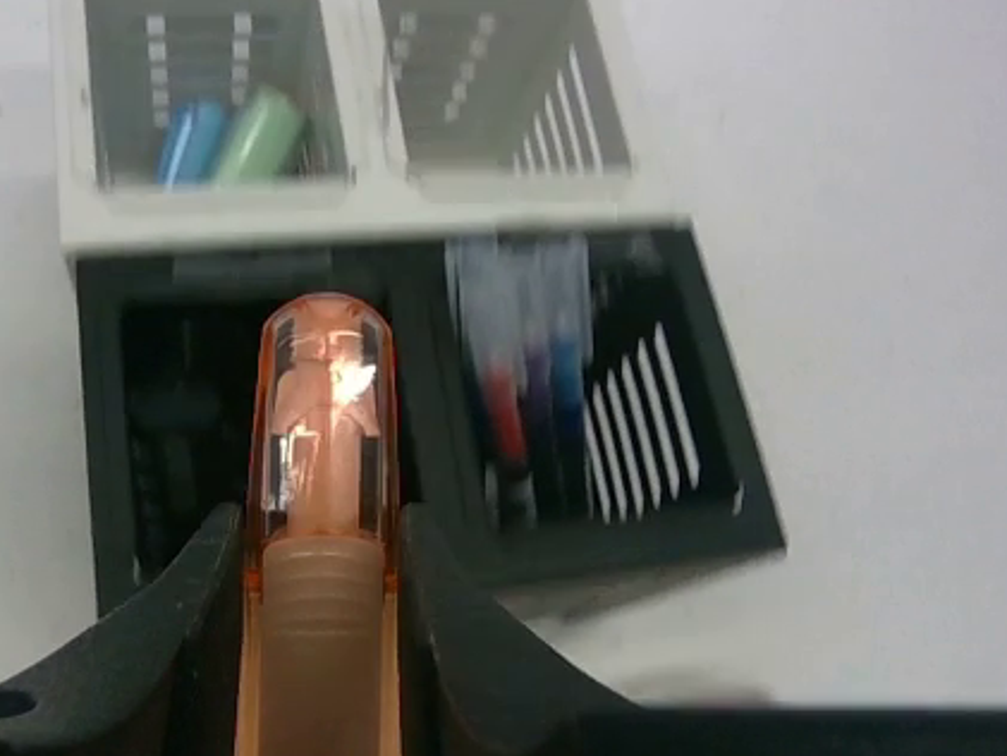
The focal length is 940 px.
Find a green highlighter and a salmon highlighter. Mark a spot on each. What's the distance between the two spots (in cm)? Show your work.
Green highlighter: pixel (266, 127), depth ≈ 33.4 cm
Salmon highlighter: pixel (319, 742), depth ≈ 12.8 cm
Difference across the image ≈ 15.2 cm
Depth difference = 33.4 - 12.8 = 20.6 cm
Total distance = √(difference across the image² + depth difference²) = √(15.2² + 20.6²) = 25.6 cm
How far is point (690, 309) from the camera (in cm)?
28.0
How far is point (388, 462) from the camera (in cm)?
15.0
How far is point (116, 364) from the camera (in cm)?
24.5
